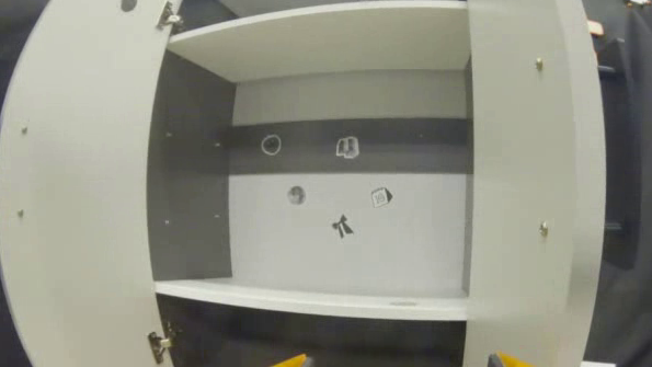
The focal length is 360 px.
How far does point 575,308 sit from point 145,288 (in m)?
0.561

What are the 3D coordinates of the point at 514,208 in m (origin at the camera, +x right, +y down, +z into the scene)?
(0.123, 0.017, 0.206)

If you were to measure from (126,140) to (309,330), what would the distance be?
55.5 centimetres

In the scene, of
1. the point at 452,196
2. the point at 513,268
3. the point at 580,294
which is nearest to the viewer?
the point at 580,294

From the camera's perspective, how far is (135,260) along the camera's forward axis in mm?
476

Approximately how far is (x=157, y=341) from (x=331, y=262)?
1.269ft

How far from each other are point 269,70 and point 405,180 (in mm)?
370

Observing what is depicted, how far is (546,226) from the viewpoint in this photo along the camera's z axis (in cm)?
14.5

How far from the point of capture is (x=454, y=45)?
1.664 ft

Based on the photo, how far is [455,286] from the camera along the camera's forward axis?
0.621 metres

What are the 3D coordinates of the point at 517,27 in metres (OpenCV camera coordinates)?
(0.118, -0.123, 0.187)

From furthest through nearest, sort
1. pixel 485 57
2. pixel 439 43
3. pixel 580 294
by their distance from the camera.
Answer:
pixel 439 43, pixel 485 57, pixel 580 294

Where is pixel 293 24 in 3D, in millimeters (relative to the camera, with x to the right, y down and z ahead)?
(-60, -266, 472)

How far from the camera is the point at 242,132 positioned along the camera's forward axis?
74.7 centimetres

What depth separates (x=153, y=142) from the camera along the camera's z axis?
52.6 centimetres

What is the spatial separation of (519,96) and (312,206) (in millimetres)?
548

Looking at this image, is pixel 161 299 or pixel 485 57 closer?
pixel 485 57

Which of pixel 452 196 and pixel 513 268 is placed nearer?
pixel 513 268

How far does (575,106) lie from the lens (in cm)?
11.5

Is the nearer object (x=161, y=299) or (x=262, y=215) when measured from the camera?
(x=161, y=299)

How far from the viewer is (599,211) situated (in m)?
0.108

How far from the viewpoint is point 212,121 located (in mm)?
681

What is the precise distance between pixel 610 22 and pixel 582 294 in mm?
1239
